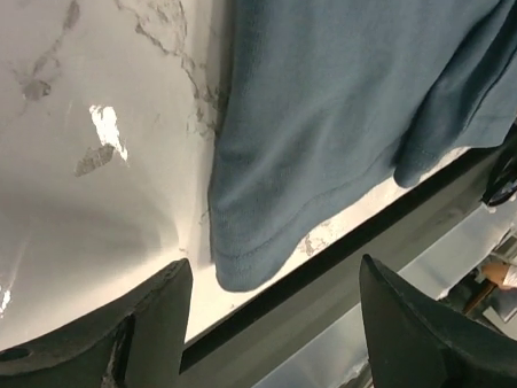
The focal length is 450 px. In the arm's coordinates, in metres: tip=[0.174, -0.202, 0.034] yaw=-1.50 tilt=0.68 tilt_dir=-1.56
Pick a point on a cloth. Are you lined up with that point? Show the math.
Cloth: pixel (362, 72)
Spot straight below the gripper: (230, 224)
Offset right in the picture: about 0.056 m
Offset up in the picture: about 0.040 m
Picture right, in the arm's axes = (cos(yaw), sin(yaw)) = (cos(-1.50), sin(-1.50)) = (0.071, -0.997)
Picture up, in the arm's axes = (-sin(yaw), cos(yaw)) = (0.997, 0.071)
Move = offset right * picture right + offset up * picture up = 0.056 * (0.071, -0.997) + 0.040 * (0.997, 0.071) = (0.044, -0.053) m
Goal = tip + move = (0.174, -0.202) + (0.044, -0.053) = (0.218, -0.255) m
Length of the move = sqrt(0.044^2 + (-0.053)^2) = 0.069 m
Lined up (within 0.02 m)? 0.069 >= 0.02, so no
